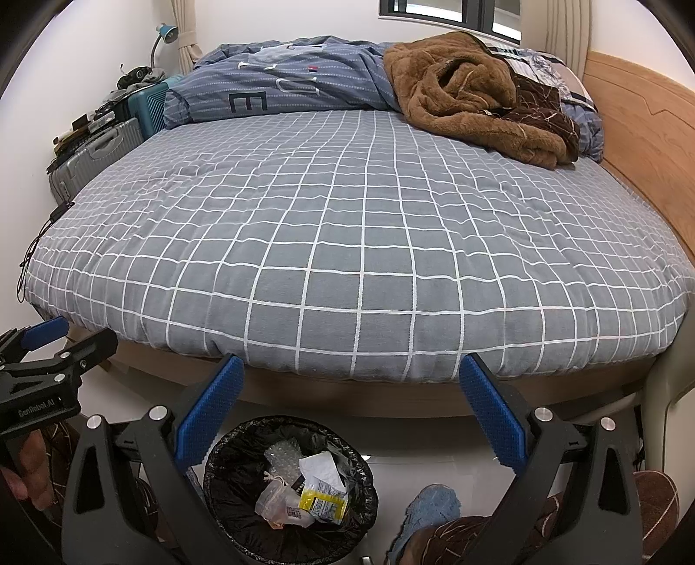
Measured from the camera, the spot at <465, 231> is 31.0 centimetres away.
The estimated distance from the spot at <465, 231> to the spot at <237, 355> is 29.4 centimetres.
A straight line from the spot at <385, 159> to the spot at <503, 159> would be 31.0 centimetres long.
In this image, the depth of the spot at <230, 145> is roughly 55.4 centimetres.
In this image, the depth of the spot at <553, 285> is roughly 24.9 centimetres.
